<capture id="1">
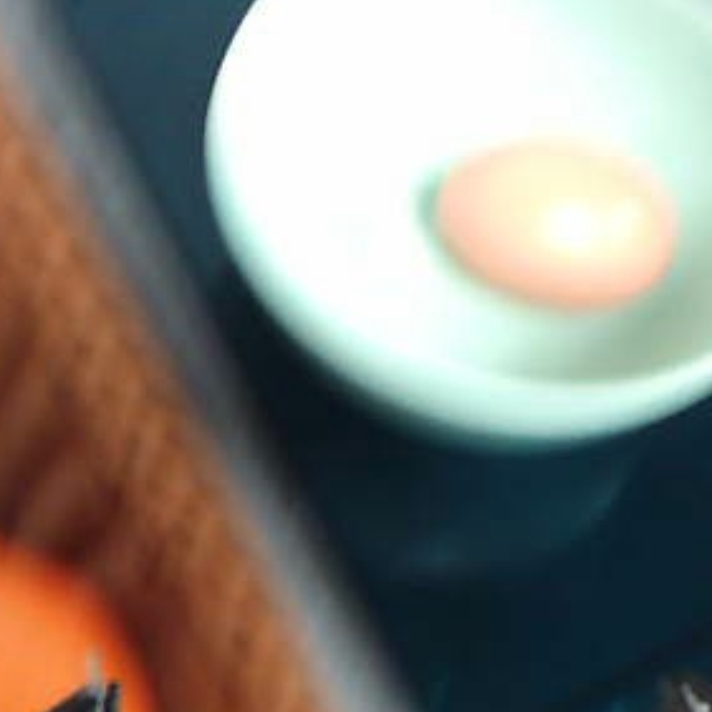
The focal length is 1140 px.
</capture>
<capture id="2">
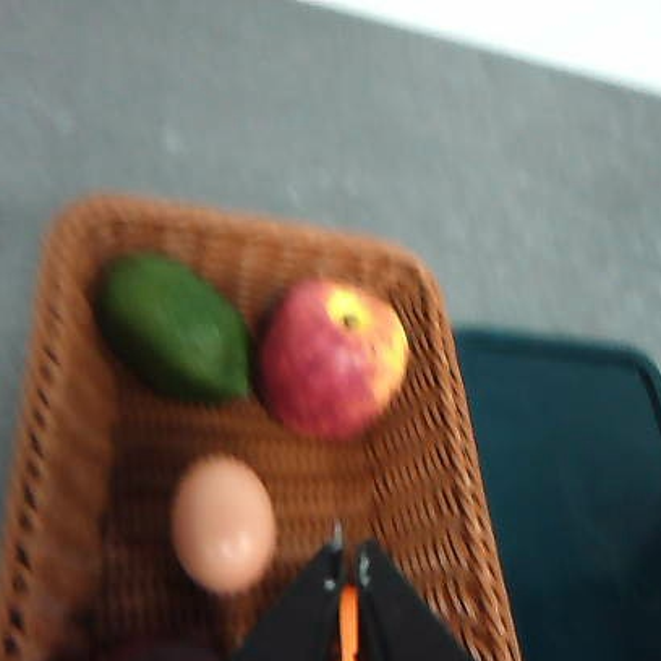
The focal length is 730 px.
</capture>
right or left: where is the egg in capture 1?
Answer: right
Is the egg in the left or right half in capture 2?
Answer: left
